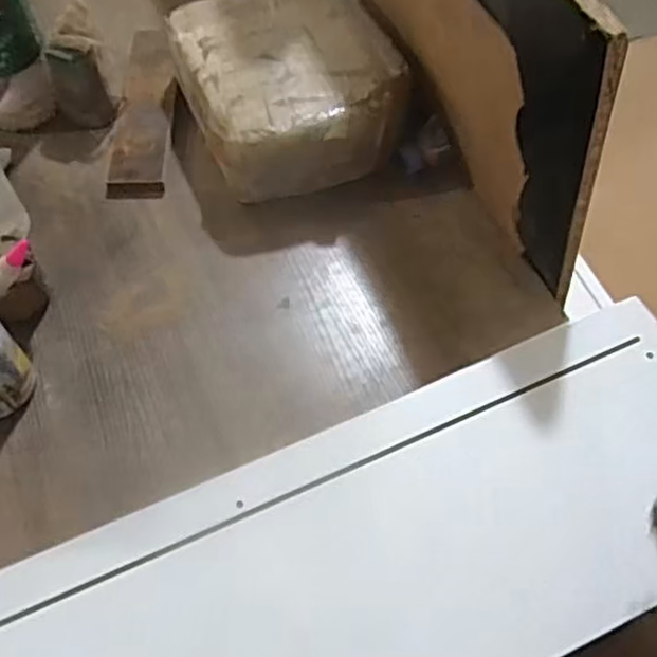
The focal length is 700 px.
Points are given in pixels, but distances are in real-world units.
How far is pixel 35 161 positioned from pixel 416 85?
0.422 meters

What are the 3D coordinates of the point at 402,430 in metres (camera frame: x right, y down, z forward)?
(0.053, 0.073, 0.511)

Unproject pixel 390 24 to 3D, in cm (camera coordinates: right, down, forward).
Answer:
(6.5, -31.6, 72.7)

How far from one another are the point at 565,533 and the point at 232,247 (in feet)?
1.357

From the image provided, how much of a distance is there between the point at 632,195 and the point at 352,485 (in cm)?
190.0

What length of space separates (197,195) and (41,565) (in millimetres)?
415

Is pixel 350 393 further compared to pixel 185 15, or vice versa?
pixel 185 15

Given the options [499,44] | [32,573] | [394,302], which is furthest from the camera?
[394,302]

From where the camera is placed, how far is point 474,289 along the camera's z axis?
0.676 metres

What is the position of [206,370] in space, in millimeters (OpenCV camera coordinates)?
(-111, 38, 636)

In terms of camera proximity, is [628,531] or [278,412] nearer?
[628,531]

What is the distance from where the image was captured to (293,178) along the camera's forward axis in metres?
0.703

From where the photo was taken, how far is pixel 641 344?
53.3 centimetres

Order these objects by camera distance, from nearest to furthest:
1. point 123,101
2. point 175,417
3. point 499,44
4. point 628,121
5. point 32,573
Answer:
point 32,573 → point 499,44 → point 175,417 → point 123,101 → point 628,121

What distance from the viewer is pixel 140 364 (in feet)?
2.100

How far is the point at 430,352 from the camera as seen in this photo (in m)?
0.649

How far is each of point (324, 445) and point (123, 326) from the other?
0.263 metres

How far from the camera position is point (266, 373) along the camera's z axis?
0.633m

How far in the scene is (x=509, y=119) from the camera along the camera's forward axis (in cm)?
57.7

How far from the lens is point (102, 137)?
778mm

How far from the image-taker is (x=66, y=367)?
0.635m

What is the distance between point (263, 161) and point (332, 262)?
120 millimetres

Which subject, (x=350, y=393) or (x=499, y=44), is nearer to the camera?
(x=499, y=44)
